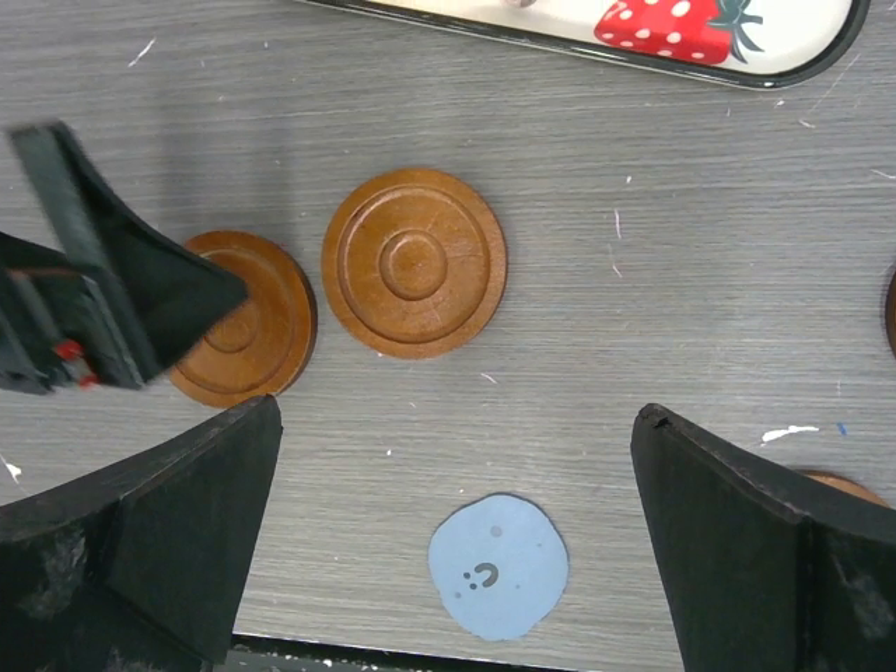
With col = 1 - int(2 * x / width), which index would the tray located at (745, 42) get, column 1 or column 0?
Column 0.
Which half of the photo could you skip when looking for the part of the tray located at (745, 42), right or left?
Left.
